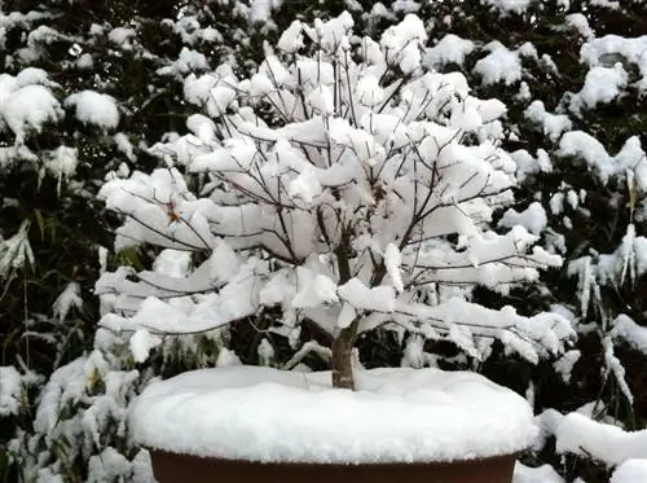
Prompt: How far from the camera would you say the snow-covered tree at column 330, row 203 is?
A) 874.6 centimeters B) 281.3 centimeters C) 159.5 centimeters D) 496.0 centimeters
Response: C

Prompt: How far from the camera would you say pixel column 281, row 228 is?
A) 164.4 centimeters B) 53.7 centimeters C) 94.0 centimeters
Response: A

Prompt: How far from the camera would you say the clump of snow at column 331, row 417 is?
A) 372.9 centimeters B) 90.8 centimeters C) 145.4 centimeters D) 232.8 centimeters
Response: C

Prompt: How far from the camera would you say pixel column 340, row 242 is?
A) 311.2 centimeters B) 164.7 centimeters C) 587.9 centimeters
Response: B

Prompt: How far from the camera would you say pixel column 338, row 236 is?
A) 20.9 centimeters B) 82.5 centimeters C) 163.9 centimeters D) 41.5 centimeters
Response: C

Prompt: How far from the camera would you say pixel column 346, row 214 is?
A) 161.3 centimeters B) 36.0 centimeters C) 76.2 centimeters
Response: A

